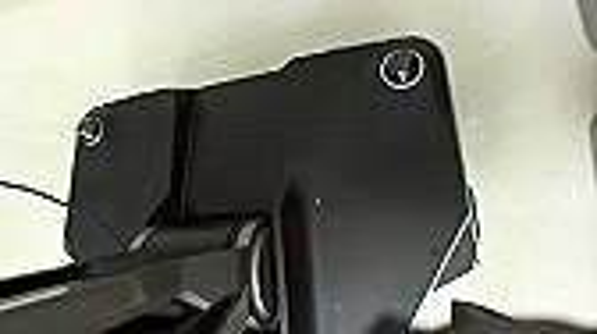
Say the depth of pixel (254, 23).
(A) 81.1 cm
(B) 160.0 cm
A
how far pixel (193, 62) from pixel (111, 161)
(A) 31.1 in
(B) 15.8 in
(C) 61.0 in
B
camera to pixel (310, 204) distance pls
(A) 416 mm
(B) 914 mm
A
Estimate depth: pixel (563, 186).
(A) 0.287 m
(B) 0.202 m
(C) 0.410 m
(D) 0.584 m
D
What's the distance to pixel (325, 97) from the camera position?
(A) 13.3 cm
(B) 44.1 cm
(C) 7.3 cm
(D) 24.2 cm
B
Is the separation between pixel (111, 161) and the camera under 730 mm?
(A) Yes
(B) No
A
